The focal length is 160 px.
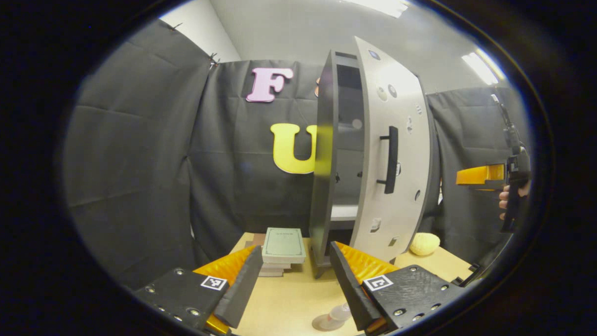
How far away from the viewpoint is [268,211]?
875 mm

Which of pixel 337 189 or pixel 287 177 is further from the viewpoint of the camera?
pixel 287 177

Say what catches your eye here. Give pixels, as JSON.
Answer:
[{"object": "tall dark cabinet", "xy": [324, 160]}, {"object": "black bar handle", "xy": [390, 160]}, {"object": "round coaster", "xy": [326, 323]}, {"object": "pale wooden worktop", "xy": [287, 304]}]

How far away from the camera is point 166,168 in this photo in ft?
1.941

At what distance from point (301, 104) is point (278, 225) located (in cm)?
86.1

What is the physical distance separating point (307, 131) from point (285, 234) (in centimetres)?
64.9

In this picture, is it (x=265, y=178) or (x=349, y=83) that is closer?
(x=349, y=83)

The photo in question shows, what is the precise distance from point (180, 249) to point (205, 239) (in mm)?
215

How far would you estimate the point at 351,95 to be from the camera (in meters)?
0.722

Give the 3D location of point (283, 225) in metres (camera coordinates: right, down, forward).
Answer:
(-0.087, 0.393, 0.893)

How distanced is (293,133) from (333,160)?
0.516 meters

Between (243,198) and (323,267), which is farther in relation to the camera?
(243,198)

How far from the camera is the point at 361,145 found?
2.404ft

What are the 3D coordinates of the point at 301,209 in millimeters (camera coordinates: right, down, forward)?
(16, 279, 893)

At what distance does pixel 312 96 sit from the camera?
3.064ft

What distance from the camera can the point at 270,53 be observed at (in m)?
1.708

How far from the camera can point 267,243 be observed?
603 mm

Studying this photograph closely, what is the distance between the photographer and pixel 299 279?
498 mm
